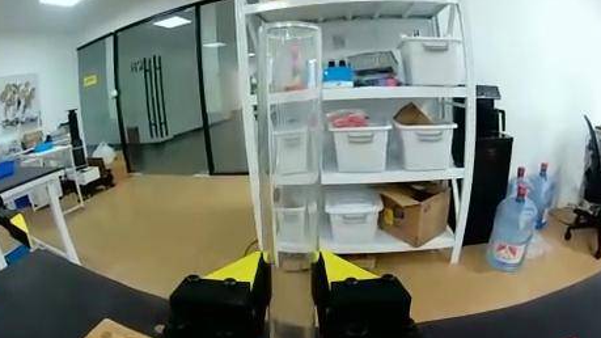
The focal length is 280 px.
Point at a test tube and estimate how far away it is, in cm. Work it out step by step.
Position in the image: (290, 126)
Edges: (261, 214), (317, 214)
Span in the image = 317 - 261 = 56 px
Actual span ~ 2.0 cm
Distance = focal length * actual span / span in the image = 280 * 2.0 / 56 = 10.0 cm
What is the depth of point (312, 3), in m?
1.240
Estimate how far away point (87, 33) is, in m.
3.485
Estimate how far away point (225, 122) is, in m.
3.380
